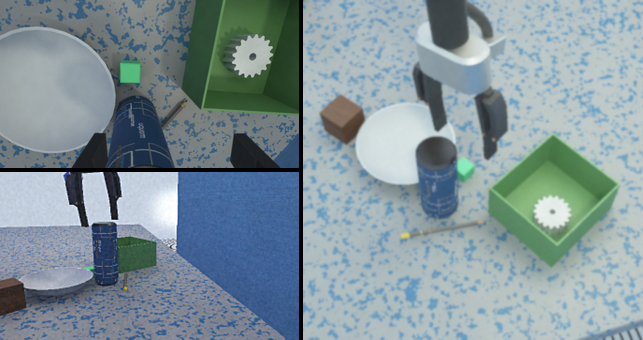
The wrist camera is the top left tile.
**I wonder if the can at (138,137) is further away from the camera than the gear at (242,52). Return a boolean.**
False

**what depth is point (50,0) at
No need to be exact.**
About 0.19 meters.

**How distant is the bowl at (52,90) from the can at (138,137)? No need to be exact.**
About 0.14 meters.

